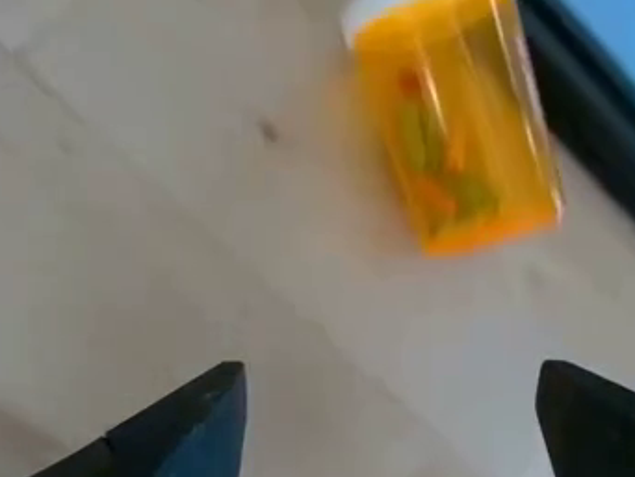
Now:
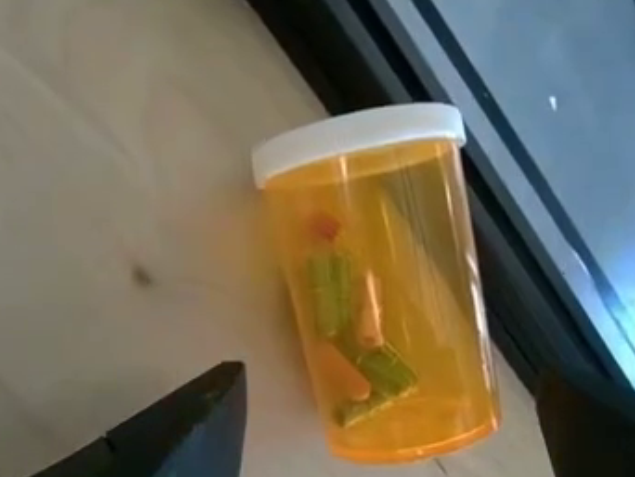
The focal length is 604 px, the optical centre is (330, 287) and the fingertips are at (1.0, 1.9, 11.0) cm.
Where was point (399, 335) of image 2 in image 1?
[477, 163]
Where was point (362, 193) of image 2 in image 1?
[429, 37]
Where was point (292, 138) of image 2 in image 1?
out of view
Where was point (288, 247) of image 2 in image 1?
[379, 97]
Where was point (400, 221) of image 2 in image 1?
[460, 56]
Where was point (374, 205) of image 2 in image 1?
[439, 46]
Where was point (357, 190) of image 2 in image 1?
[424, 34]
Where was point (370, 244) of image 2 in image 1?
[441, 84]
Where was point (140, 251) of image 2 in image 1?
[264, 113]
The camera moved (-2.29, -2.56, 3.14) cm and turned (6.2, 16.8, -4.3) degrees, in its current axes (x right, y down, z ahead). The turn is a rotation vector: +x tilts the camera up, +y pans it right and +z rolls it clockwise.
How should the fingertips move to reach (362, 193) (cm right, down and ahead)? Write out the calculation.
Match in image 1: (429, 37)
Lens distortion: small
Without the rotation = (429, 37) rotated by (-6.2, -16.8, 4.3) degrees = (266, 114)
Parallax in x = 266 - 362 = -96 px
Pixels from centre = 266 - 330 = -64 px
Depth = (focal length * move right - pixels from centre * move ahead) / parallax = (604 * (-2.29) - (-64) * 3.14) / (-96) = (-1383.16 - (-200.96)) / (-96) = -1182.2 / (-96) = 12.3 cm
Right of the camera = (x - centre x) * depth / focal length = (362 - 330) * 12.3 / 604 = 0.7 cm
Down from the camera = (y - centre y) * depth / focal length = (193 - 287) * 12.3 / 604 = -1.9 cm
From the fingertips = (right, down, depth) - fingertips = (0.7, -1.9, 12.3) - (1.0, 1.9, 11.0) = (-0.3, -3.8, 1.3) cm
Would the fingertips close on that exact spot? no
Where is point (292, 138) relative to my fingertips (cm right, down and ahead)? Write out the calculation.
Match in image 1: out of view, so can't triangulate
Depth by eye ≈ 11.7 cm
Right of the camera = (x - centre x) * depth / focal length = (292 - 330) * 11.7 / 604 = -0.7 cm
Down from the camera = (y - centre y) * depth / focal length = (138 - 287) * 11.7 / 604 = -2.9 cm
From the fingertips = (right, down, depth) - fingertips = (-0.7, -2.9, 11.7) - (1.0, 1.9, 11.0) = (-1.7, -4.8, 0.7) cm
Would the fingertips close on that exact spot? no
